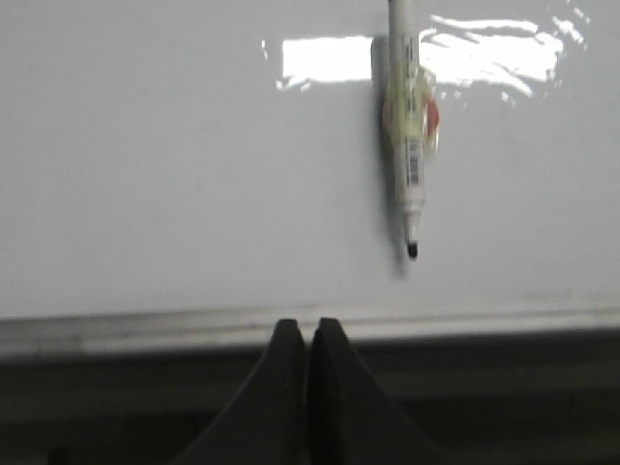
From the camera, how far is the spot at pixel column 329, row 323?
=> ~11.2 cm
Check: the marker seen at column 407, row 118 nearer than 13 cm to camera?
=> no
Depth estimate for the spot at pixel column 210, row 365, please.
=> ~26.9 cm
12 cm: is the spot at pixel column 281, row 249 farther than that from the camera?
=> yes
